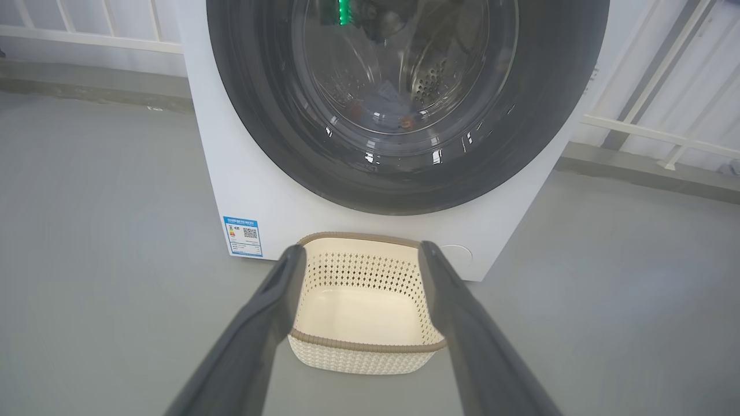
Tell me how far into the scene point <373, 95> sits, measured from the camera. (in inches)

About 16.3 inches.

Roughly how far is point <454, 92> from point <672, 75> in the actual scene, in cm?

About 147.8 centimetres.

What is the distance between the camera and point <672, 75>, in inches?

About 45.6 inches.

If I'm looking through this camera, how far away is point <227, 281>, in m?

About 0.568 metres.

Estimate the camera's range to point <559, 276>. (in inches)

About 28.5 inches.

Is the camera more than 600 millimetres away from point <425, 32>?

No.

